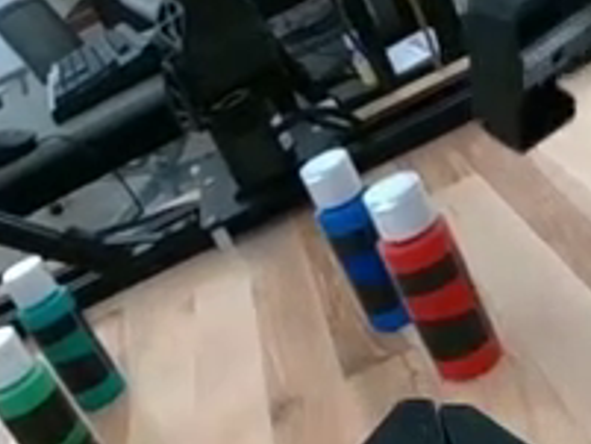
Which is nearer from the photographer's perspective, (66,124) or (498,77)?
(498,77)

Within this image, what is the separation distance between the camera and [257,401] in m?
0.519

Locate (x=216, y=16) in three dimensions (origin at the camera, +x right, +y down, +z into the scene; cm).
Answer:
(-5.6, -14.7, 70.3)

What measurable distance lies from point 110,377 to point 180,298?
11.7 centimetres

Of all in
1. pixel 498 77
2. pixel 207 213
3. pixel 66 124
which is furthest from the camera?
pixel 66 124

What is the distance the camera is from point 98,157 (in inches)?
44.03

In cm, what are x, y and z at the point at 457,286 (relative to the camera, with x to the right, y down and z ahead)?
(7.4, 2.9, 42.8)

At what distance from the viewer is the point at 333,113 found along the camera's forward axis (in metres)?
0.780

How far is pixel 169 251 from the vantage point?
77.3 cm

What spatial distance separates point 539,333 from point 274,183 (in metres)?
0.349

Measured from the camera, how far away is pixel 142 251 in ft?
2.527

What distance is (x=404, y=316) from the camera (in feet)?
1.678

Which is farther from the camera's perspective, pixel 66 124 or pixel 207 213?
pixel 66 124

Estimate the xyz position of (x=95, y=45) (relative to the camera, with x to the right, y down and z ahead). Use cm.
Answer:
(-31.1, -27.5, 154.1)

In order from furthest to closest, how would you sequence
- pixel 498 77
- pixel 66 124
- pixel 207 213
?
pixel 66 124 > pixel 207 213 > pixel 498 77

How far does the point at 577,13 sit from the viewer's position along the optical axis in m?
0.276

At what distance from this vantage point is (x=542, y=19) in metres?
0.266

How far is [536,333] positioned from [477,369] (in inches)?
1.42

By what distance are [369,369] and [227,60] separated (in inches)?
12.10

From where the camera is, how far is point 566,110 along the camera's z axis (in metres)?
0.298

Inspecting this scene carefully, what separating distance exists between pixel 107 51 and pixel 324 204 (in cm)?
95.4

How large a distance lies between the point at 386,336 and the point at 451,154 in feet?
0.790
